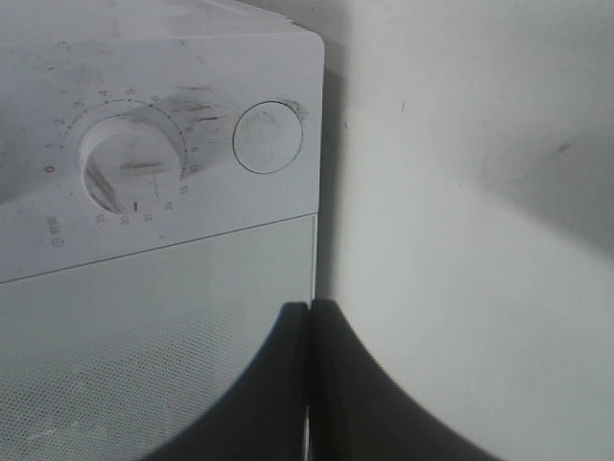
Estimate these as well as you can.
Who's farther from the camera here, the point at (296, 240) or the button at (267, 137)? point at (296, 240)
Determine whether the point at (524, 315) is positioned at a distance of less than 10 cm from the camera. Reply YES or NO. NO
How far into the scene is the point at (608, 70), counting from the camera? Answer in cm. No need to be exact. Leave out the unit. 13
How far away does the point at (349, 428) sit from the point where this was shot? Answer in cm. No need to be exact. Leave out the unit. 7
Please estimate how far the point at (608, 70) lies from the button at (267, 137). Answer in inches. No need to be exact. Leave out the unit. 5
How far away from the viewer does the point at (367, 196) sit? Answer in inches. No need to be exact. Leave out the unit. 10
